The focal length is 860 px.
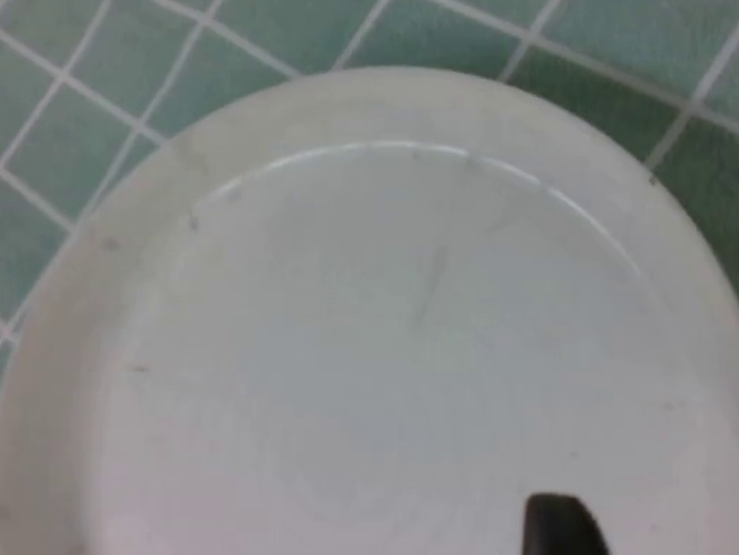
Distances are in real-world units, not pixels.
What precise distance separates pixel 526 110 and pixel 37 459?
17.3 centimetres

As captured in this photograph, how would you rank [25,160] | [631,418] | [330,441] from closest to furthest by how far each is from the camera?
1. [631,418]
2. [330,441]
3. [25,160]

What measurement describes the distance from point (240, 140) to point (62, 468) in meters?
0.112

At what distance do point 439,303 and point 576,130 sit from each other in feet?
0.186

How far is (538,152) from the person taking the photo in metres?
0.231

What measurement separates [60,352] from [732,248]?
0.191 meters

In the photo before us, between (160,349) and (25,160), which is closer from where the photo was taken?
(160,349)

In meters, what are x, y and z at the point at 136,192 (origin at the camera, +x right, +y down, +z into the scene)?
(-0.071, -0.026, 0.264)

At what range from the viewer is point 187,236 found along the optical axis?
26.9cm

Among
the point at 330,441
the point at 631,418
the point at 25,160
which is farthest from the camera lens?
the point at 25,160

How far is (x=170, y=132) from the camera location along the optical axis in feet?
0.959

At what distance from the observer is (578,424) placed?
0.213m

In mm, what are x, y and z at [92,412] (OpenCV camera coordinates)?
(-85, 41, 262)

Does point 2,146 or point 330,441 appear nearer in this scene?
point 330,441

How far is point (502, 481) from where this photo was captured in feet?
0.711

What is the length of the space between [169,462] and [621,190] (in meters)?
0.146

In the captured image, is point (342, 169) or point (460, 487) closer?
point (460, 487)

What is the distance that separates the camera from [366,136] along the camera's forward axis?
255 mm

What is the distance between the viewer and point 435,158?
24.7 centimetres

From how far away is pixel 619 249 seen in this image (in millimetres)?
221

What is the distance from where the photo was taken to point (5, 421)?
0.838ft

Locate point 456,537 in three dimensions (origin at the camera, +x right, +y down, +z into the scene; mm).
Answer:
(22, 66, 217)

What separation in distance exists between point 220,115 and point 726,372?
6.11 inches
